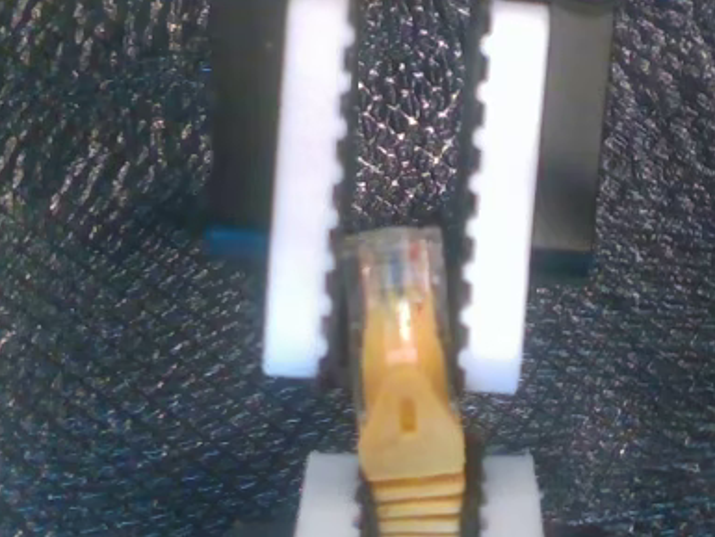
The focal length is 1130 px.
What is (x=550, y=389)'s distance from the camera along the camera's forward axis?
0.433m

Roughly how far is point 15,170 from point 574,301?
0.755 ft

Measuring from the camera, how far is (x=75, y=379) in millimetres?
443

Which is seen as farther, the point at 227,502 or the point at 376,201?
the point at 376,201

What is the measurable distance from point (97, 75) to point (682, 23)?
9.71 inches

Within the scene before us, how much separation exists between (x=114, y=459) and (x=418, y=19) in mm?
218

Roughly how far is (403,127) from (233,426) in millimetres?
139

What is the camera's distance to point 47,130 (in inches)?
18.50

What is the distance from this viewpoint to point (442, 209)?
1.496ft

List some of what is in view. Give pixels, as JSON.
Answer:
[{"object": "plug", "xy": [392, 300]}, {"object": "boot", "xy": [411, 446]}]

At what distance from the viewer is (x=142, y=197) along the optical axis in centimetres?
46.1

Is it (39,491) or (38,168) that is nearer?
(39,491)

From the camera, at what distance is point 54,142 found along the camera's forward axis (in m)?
0.469

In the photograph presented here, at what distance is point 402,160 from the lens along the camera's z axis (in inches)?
18.23

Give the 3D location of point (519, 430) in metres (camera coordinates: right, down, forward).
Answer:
(0.061, 0.061, 0.429)

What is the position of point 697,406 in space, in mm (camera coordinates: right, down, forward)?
(130, 53, 429)

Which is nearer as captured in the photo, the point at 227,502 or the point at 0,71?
the point at 227,502

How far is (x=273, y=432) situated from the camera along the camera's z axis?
0.433 meters
